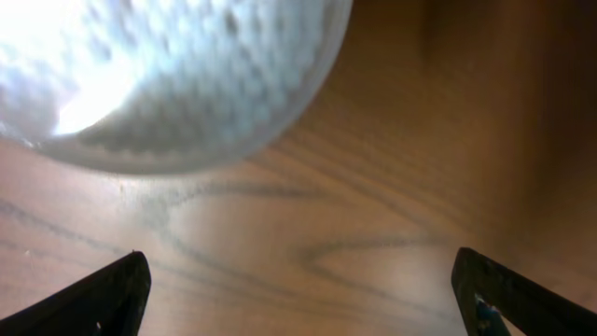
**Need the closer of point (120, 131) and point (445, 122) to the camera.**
Should be point (120, 131).

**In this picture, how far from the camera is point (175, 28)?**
Roughly 4.9in.

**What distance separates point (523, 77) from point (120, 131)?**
Best guess: 8.6in.

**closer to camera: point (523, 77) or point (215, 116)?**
point (215, 116)

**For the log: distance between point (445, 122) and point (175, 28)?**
roughly 5.9in

